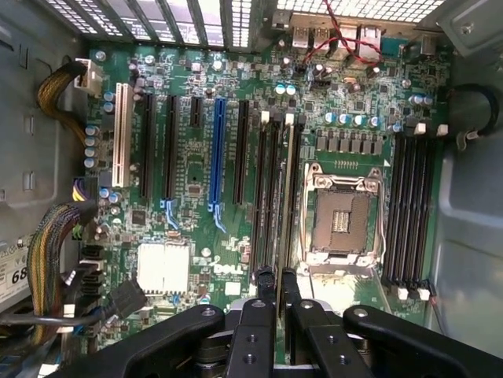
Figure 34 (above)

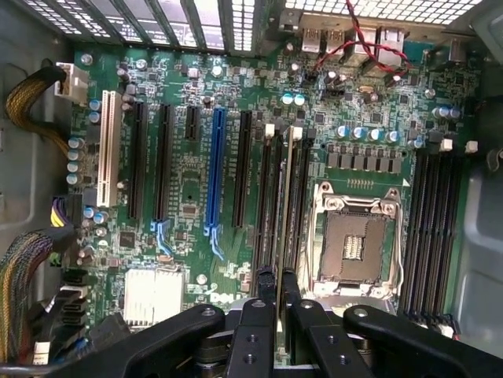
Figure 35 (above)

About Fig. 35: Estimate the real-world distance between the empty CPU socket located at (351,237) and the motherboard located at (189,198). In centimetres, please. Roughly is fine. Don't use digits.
Thirteen centimetres.
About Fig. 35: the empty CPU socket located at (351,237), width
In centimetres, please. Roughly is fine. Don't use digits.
Five centimetres.
